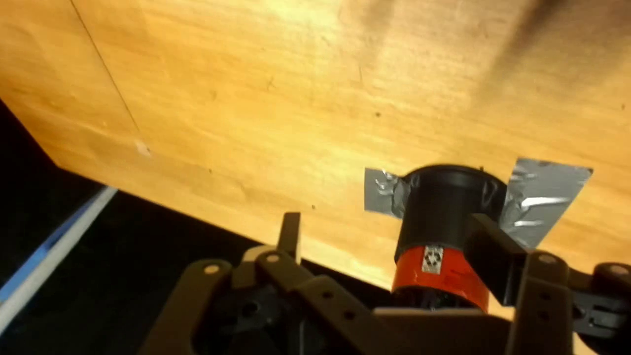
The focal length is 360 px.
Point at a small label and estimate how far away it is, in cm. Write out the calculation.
Position in the image: (432, 258)
Endpoints: (430, 272), (435, 246)
Apparent size = √((435 − 430)² + (272 − 246)²) = 26 px
Physical size ≈ 2.1 cm
Distance = focal length × physical size / apparent size = 360 × 2.1 / 26 = 29.1 cm
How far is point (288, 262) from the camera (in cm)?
11.7
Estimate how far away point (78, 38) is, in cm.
34.3
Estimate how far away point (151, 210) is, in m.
0.844
